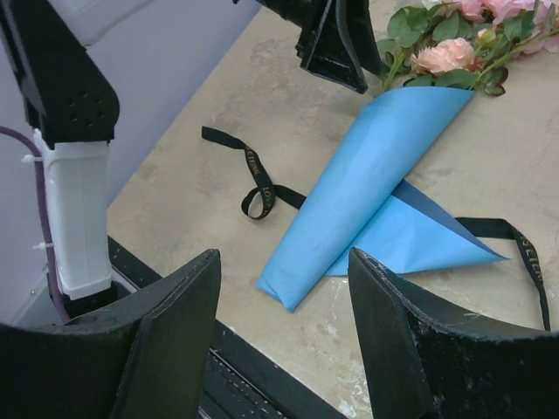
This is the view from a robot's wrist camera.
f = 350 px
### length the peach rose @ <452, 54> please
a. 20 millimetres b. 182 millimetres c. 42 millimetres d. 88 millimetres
d

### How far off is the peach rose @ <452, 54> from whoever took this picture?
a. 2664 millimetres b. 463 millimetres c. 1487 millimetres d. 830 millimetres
b

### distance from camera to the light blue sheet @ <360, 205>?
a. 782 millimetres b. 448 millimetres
b

